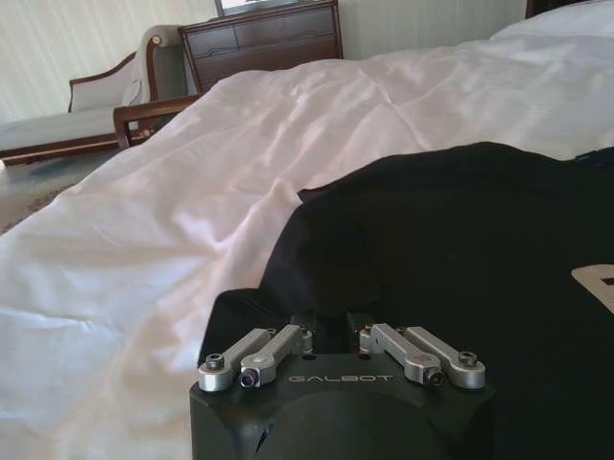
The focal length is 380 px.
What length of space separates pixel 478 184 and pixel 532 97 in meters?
0.336

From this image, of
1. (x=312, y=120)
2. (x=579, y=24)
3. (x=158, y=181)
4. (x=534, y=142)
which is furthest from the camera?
(x=579, y=24)

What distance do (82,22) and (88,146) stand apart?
1.089 m

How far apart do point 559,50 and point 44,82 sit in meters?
3.840

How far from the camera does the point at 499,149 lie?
14.01 inches

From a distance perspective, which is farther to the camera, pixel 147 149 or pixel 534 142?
pixel 147 149

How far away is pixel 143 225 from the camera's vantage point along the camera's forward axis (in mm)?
369

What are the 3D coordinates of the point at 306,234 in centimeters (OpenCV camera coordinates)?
(-0.2, -0.1, 27.7)

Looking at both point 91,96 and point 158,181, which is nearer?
point 158,181

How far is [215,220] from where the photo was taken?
0.386 m

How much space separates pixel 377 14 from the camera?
121.45 inches

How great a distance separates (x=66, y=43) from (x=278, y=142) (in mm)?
3503

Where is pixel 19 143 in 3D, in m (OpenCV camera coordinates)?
(-2.148, -0.685, 2.786)

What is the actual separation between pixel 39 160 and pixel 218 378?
411.2cm

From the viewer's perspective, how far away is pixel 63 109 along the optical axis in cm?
335.4

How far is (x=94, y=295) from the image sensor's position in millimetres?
291

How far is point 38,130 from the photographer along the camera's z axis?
2.788m

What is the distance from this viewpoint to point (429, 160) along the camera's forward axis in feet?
1.188

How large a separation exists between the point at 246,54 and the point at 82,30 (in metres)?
1.465

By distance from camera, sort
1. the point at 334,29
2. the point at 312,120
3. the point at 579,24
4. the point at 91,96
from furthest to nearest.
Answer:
1. the point at 91,96
2. the point at 334,29
3. the point at 579,24
4. the point at 312,120

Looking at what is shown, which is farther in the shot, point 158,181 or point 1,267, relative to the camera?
point 158,181

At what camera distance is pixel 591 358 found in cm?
19.4

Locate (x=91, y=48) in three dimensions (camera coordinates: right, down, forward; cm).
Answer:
(-181.7, -156.5, 313.6)
